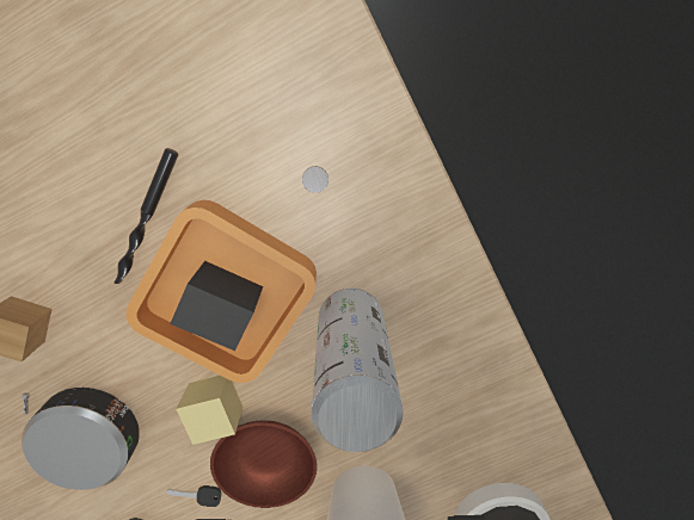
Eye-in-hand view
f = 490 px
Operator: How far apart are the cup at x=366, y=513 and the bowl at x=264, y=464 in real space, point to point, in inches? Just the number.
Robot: 4.2
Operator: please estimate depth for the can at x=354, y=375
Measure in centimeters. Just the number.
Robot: 27.4
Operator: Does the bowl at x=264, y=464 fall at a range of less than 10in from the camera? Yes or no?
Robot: No.
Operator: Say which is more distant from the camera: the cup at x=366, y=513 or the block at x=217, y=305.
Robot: cup
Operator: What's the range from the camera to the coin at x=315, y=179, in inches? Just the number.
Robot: 14.4
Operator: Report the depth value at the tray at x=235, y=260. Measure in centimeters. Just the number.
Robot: 38.4
